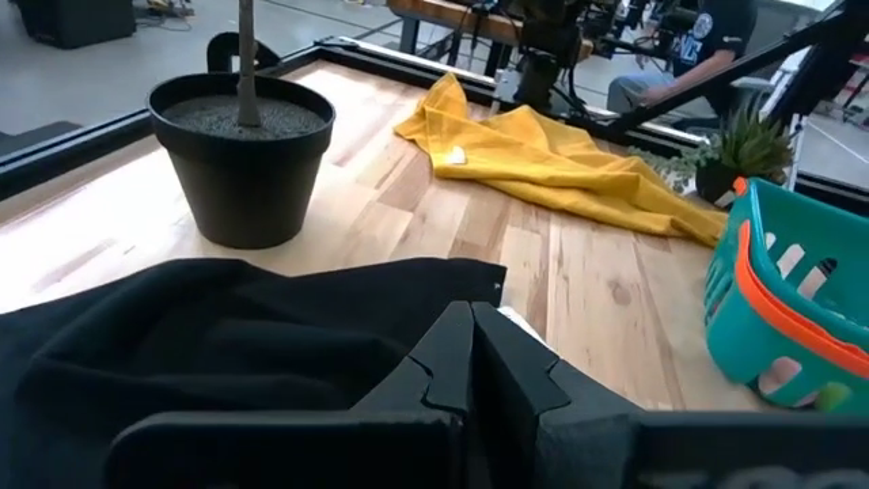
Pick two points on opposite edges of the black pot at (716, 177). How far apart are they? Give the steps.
True span ≈ 5.1 cm
Opposite edges: (708, 201), (721, 165)
Apparent span = √((721 - 708)² + (201 - 165)²) = 38 px
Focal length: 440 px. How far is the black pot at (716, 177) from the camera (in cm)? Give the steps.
Distance = focal length · true span / apparent span = 440 · 5.1 / 38 = 59.1 cm
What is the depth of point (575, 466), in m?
0.049
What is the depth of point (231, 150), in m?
0.262
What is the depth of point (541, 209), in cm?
47.9
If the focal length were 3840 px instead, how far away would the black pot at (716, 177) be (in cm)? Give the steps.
Distance = focal length · true span / apparent span = 3840 · 5.1 / 38 = 515.4 cm
